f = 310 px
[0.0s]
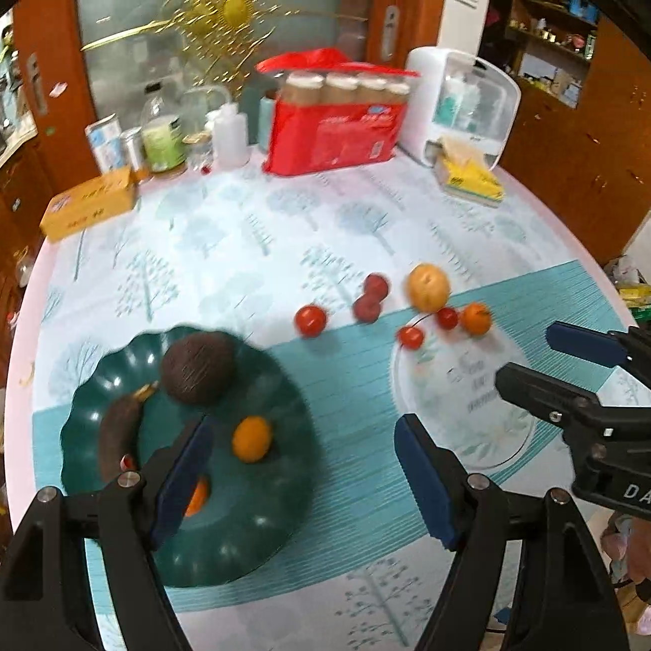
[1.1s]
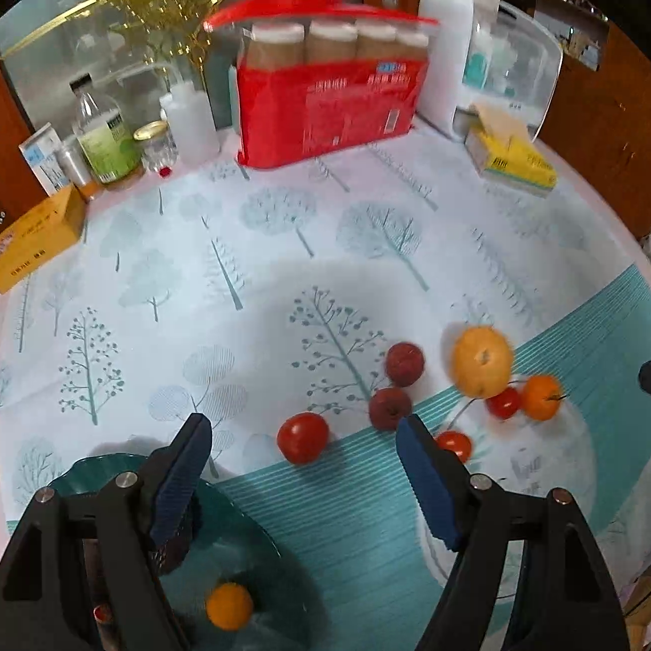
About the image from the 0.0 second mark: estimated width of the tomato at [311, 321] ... 3 cm.
